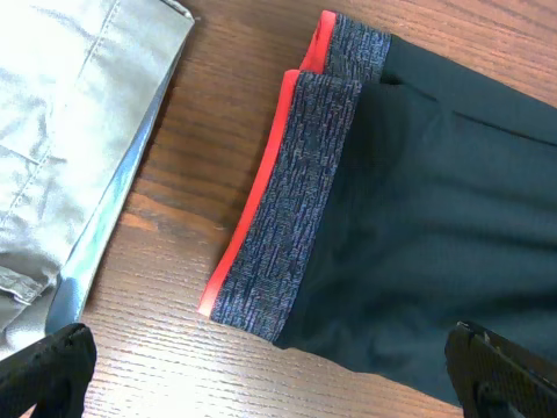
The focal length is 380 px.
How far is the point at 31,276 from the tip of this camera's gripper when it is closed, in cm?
13.5

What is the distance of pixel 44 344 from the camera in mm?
76

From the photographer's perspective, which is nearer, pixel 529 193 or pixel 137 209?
pixel 137 209

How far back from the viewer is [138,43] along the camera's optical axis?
0.187 m

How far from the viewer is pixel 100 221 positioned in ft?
0.627

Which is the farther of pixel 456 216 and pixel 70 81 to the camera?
pixel 456 216

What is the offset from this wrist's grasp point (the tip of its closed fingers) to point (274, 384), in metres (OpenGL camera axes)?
(-0.001, -0.071, -0.128)

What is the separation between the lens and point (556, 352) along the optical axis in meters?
0.243

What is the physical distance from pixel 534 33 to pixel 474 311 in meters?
0.205

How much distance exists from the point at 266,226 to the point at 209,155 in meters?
0.056

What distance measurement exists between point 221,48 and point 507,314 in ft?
0.812

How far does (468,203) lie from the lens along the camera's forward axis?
9.68 inches

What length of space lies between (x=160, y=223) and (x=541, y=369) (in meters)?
0.194

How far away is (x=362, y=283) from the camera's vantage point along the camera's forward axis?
0.234m

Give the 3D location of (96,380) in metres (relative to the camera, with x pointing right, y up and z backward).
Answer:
(-0.103, -0.097, -0.210)

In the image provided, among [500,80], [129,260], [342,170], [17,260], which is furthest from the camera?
[500,80]

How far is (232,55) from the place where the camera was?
0.238 meters

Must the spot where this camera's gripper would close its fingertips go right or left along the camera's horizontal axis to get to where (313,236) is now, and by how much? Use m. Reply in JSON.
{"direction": "right", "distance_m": 0.023}

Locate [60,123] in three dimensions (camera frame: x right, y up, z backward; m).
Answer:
(-0.109, 0.043, -0.187)

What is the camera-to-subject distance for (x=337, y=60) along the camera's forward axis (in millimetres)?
245

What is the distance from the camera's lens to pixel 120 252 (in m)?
0.217

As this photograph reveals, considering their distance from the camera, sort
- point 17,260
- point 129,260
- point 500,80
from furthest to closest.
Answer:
point 500,80
point 129,260
point 17,260

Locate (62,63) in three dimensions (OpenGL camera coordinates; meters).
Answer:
(-0.107, 0.072, -0.184)

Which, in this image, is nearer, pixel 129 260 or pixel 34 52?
pixel 34 52

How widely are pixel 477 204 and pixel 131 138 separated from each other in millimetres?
214

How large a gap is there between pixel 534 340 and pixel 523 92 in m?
0.169

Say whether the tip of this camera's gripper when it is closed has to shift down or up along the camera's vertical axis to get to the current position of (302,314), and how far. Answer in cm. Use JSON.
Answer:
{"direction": "down", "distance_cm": 2.9}
